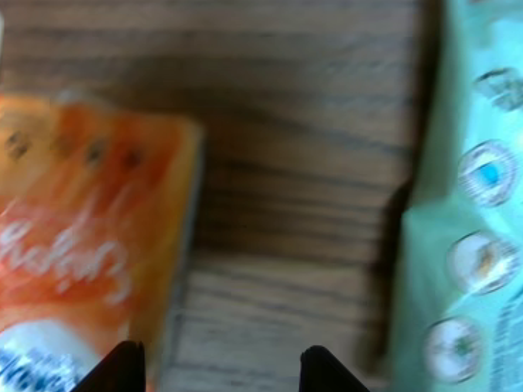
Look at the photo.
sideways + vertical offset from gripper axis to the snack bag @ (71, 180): Move the gripper 3.1 cm to the left and 3.6 cm up.
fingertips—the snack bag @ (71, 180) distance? Estimated at 5.0 cm.
